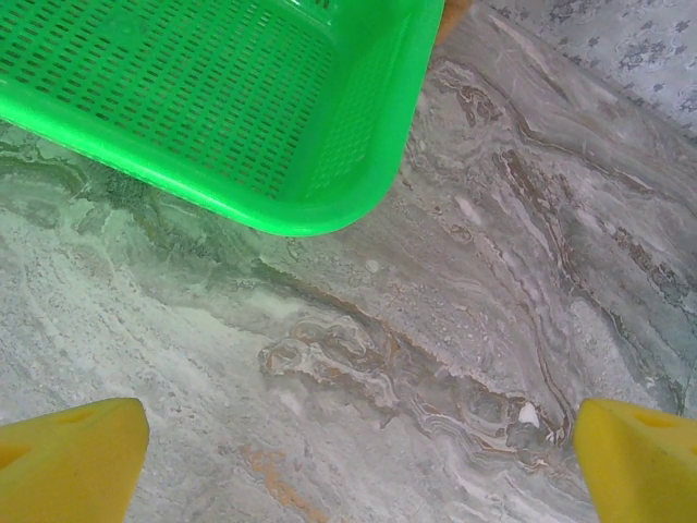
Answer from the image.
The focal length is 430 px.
### sideways move needed to align with the green basket at x=218, y=98, in inches? Answer in JSON. Positive means left.
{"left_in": 4.0}

### Camera-to-green basket at x=218, y=98 range, in inches? Answer in JSON.
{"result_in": 12.1}

### Along the hand's up/down axis, how far is the green basket at x=218, y=98 from the gripper's pointing line, in inches? Answer in JSON. Use signs: + is up.
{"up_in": 1.8}

